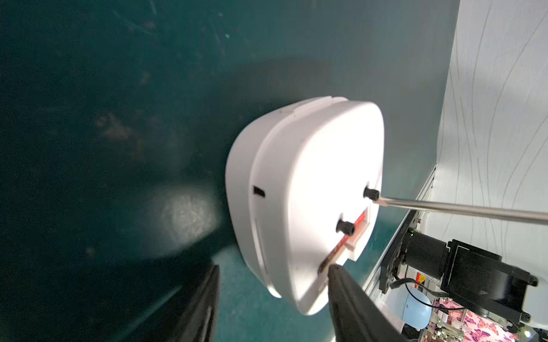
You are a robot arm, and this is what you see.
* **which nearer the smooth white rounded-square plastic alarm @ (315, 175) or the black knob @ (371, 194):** The smooth white rounded-square plastic alarm
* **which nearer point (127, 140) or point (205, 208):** Point (127, 140)
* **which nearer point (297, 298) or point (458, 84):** Point (297, 298)
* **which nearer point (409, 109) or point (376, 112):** Point (376, 112)
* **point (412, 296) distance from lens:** 595 mm
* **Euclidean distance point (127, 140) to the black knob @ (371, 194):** 111 mm
